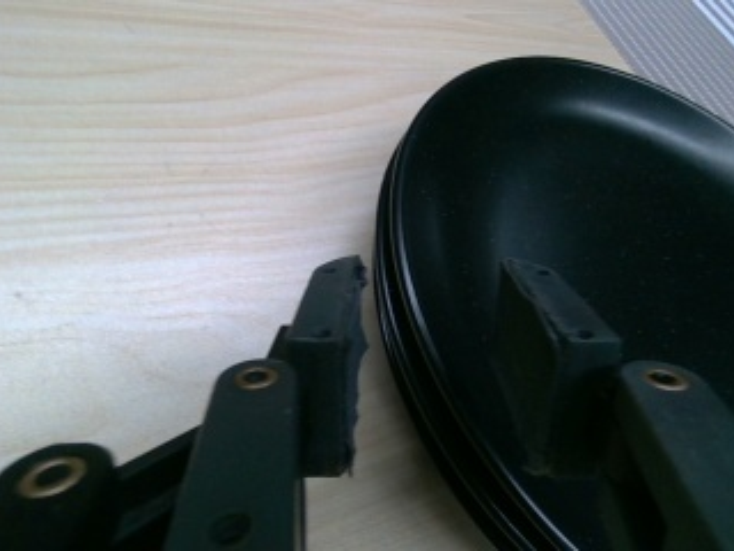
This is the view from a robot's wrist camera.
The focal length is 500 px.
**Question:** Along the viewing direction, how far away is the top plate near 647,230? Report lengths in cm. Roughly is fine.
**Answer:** 21

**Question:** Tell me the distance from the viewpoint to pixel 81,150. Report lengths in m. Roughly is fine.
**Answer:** 0.18

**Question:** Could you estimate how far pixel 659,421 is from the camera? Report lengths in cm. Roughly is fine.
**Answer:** 6

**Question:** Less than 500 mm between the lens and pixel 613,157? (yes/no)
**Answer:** yes

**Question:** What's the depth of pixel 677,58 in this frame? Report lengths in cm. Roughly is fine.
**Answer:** 35

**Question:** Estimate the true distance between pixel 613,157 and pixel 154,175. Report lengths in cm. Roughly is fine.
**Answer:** 19

